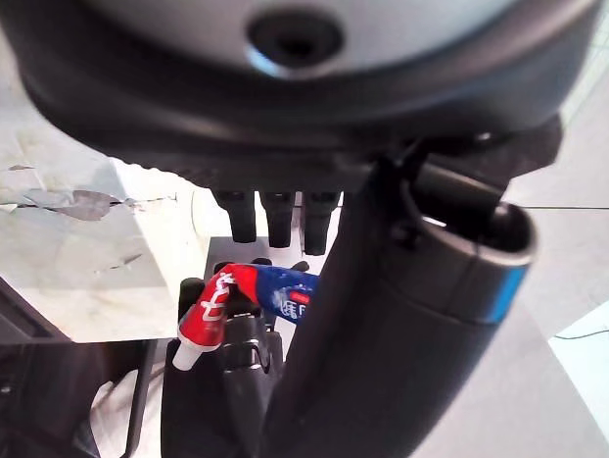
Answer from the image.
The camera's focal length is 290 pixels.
Range to the spot at pixel (378,95)?
[1] 4.6 cm
[2] 2.2 cm
Answer: 1
Estimate the camera's range to the spot at pixel (65,272).
[1] 32.3 cm
[2] 19.5 cm
[3] 53.3 cm
[4] 11.8 cm
Answer: 1
Check which of the spot at pixel (157,226) and the spot at pixel (22,165) is farther from the camera.
[1] the spot at pixel (22,165)
[2] the spot at pixel (157,226)
Answer: 2
